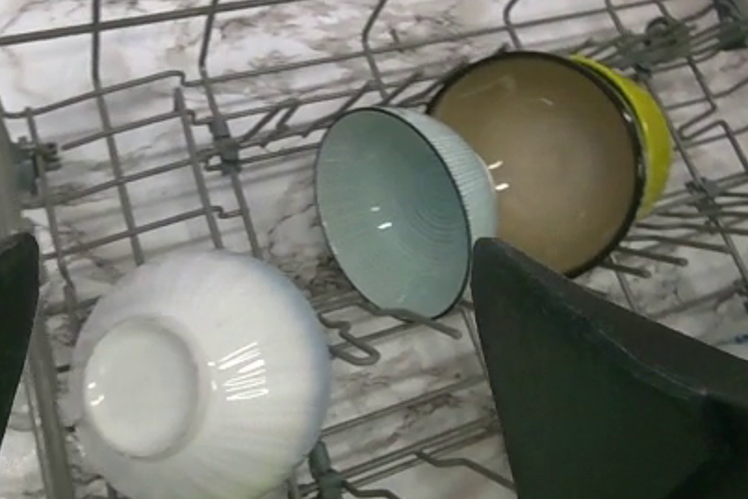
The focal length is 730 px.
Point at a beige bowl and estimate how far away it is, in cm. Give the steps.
Location: (550, 125)
Edge pixels: (498, 53), (609, 251)
Size in the image = sqrt((609 - 498)^2 + (251 - 53)^2) = 227 px
Physical size: about 11.8 cm
Distance = focal length * physical size / size in the image = 730 * 11.8 / 227 = 37.9 cm
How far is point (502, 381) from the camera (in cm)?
12.9
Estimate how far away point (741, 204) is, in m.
0.507
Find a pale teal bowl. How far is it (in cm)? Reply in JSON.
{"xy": [405, 190], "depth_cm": 36.4}
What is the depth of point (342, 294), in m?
0.446
